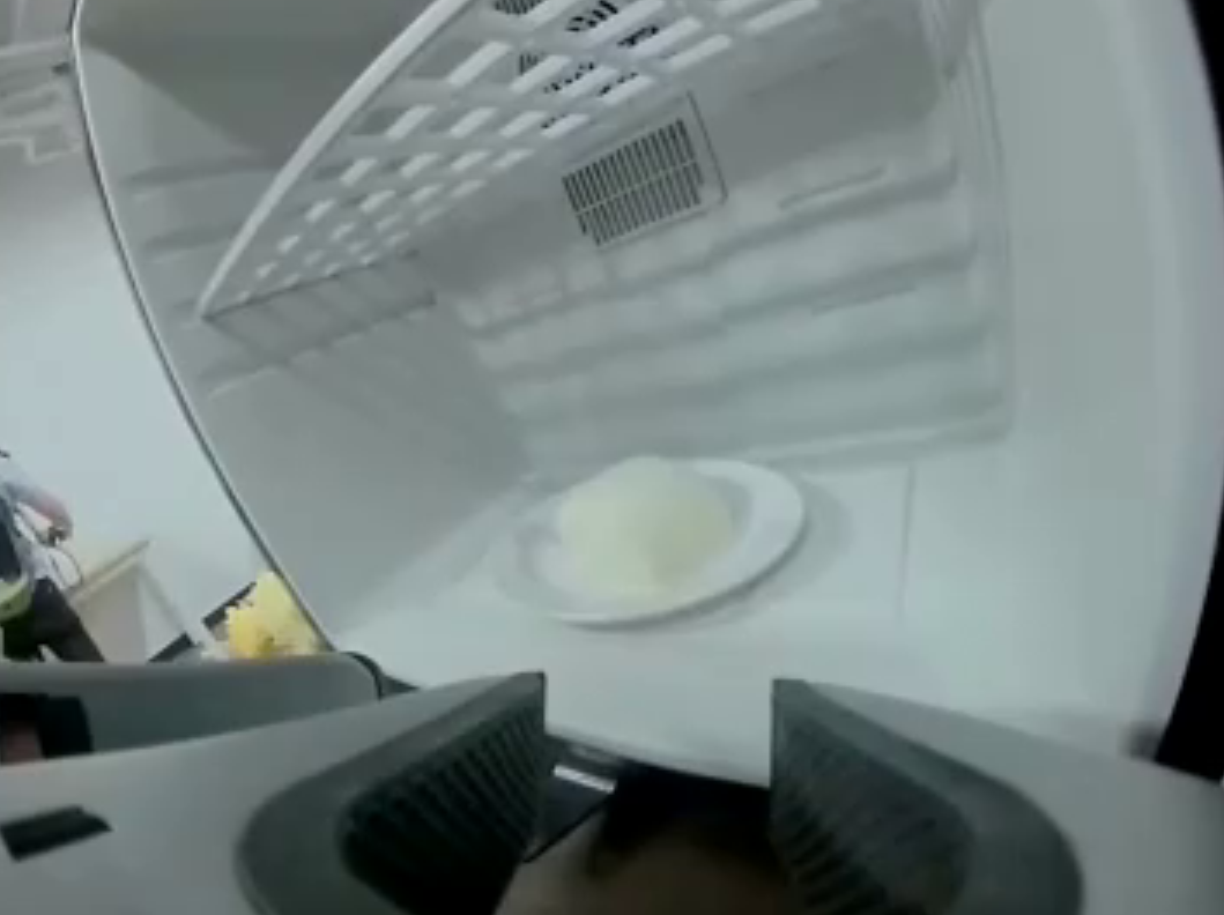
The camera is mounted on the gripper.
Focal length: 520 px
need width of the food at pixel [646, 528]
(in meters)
0.081
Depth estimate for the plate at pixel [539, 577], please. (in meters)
0.258
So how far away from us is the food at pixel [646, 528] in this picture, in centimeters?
22.5
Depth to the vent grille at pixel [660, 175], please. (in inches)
11.2
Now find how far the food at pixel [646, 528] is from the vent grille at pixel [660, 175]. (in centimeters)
19.9
